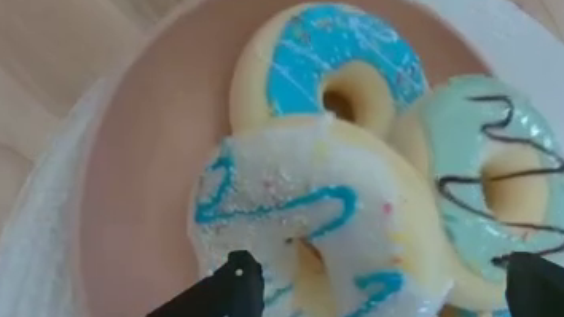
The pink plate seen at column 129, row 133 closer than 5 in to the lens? Nope.
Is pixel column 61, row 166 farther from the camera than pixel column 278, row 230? Yep.
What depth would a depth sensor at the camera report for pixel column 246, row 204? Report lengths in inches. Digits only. 5.5
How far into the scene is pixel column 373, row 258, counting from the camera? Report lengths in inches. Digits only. 5.2
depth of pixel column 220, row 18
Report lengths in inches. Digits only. 7.3
